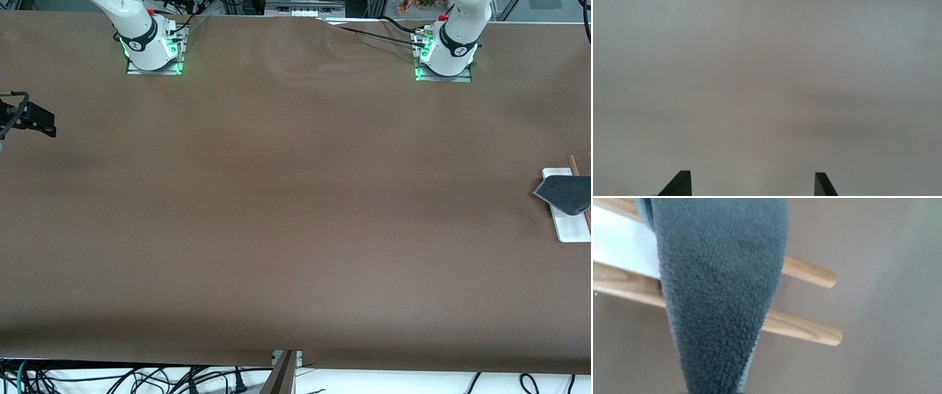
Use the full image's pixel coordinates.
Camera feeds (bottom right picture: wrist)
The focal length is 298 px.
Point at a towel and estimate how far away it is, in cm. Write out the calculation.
Pixel: (716, 272)
Opposite edges: (664, 294), (783, 265)
Span in the image = √((783 − 664)² + (294 − 265)²) = 122 px
True span ≈ 5.4 cm
Depth = focal length × true span ÷ span in the image = 298 × 5.4 ÷ 122 = 13.2 cm
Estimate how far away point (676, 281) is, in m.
0.12
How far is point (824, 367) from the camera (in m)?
0.39
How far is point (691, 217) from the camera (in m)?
0.13
